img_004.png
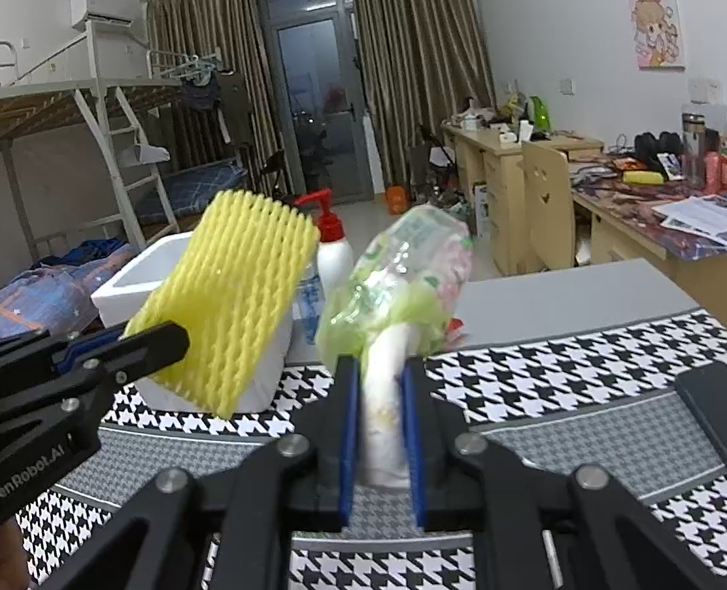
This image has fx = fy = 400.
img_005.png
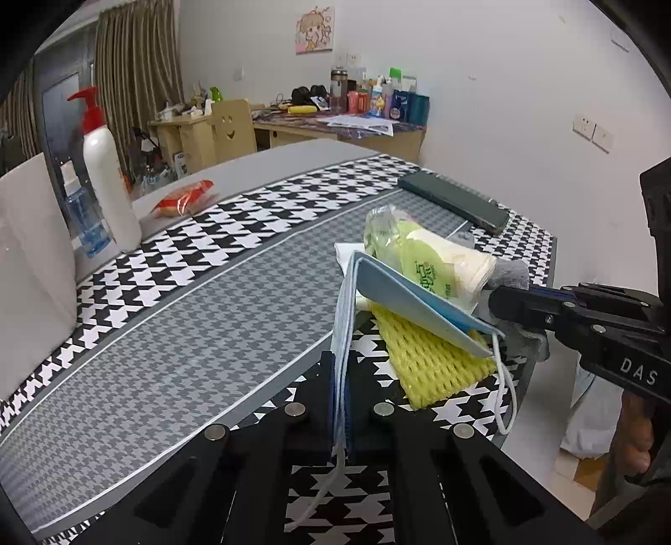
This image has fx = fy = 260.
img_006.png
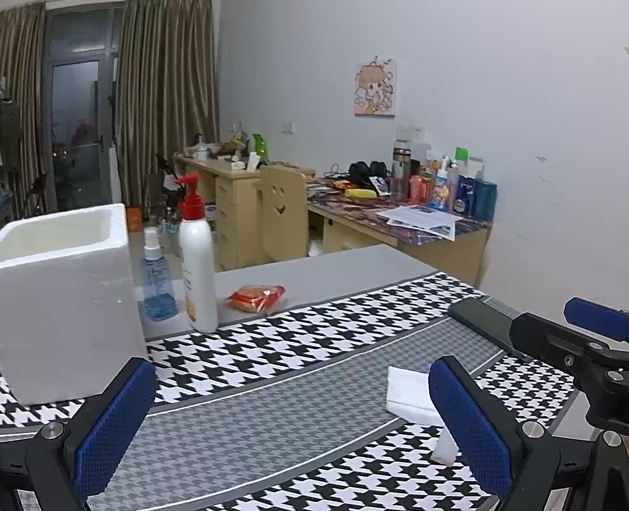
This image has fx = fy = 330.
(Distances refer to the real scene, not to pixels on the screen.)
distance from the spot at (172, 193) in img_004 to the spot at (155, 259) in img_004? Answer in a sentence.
The distance from the spot at (172, 193) in img_004 to the spot at (155, 259) in img_004 is 10.4 feet.

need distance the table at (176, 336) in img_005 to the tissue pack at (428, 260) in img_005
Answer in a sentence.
Going straight from the table at (176, 336) in img_005 to the tissue pack at (428, 260) in img_005 covers 0.6 feet.

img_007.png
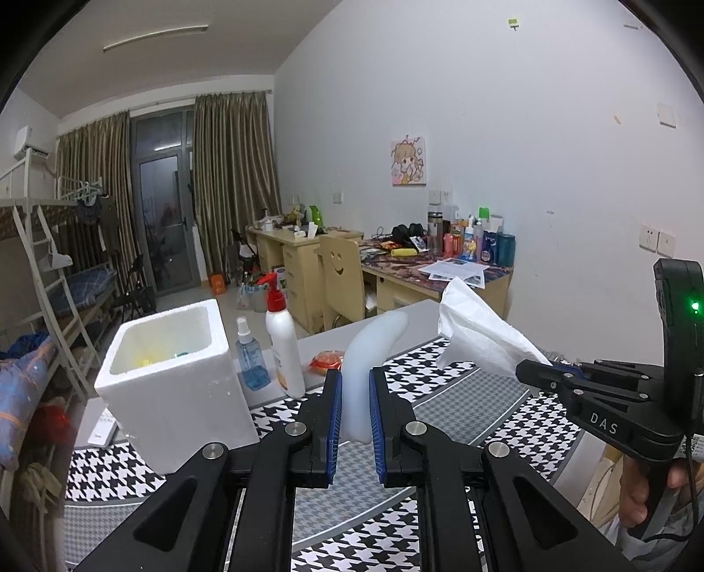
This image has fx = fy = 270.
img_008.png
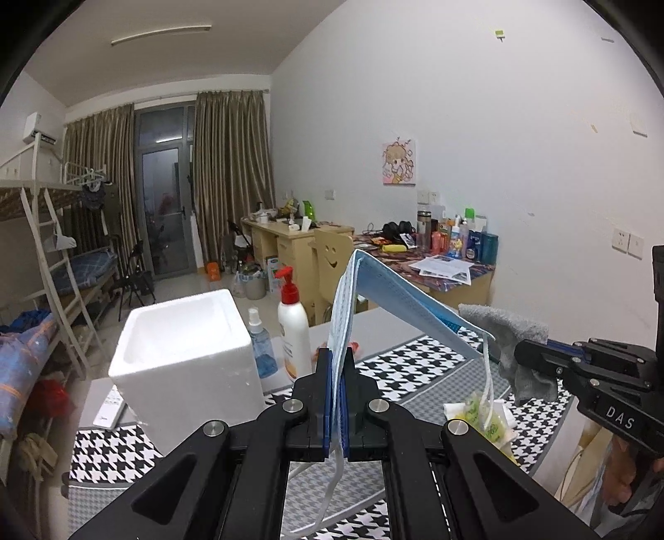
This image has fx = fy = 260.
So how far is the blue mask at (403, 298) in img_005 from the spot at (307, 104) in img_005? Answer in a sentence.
The Euclidean distance from the blue mask at (403, 298) in img_005 to the spot at (307, 104) in img_005 measures 4.2 feet.

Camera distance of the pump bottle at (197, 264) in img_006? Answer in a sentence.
The pump bottle at (197, 264) in img_006 lies at roughly 1.2 feet from the camera.

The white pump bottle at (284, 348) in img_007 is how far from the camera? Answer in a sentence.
The white pump bottle at (284, 348) in img_007 has a depth from the camera of 1.2 feet.

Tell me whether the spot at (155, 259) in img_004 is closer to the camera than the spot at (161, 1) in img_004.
yes

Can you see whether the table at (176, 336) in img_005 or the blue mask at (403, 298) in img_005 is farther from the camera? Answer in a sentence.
When the table at (176, 336) in img_005 and the blue mask at (403, 298) in img_005 are compared by camera distance, the farther is the table.

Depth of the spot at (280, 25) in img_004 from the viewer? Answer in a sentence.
The camera sees the spot at (280, 25) in img_004 at a depth of 10.8 feet.

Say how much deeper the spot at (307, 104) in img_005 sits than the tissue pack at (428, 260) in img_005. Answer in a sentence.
The additional distance from the camera to the spot at (307, 104) in img_005, beyond the tissue pack at (428, 260) in img_005, is 2.9 feet.

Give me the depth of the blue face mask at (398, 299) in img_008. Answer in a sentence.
The z-distance from the camera to the blue face mask at (398, 299) in img_008 is 0.4 feet.

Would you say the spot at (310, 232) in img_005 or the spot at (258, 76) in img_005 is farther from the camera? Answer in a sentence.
In terms of distance to the camera, between the spot at (310, 232) in img_005 and the spot at (258, 76) in img_005 the larger belongs to the spot at (258, 76) in img_005.

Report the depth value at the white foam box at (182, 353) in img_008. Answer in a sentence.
The distance between the lens and the white foam box at (182, 353) in img_008 is 0.7 feet.

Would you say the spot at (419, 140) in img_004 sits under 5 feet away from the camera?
no

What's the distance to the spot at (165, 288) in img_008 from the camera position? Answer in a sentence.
The camera sees the spot at (165, 288) in img_008 at a depth of 9.5 feet.

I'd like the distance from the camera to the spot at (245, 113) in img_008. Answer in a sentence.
The distance between the lens and the spot at (245, 113) in img_008 is 9.7 feet.

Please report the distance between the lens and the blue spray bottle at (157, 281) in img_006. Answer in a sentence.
From the lens, the blue spray bottle at (157, 281) in img_006 is about 1.3 feet away.

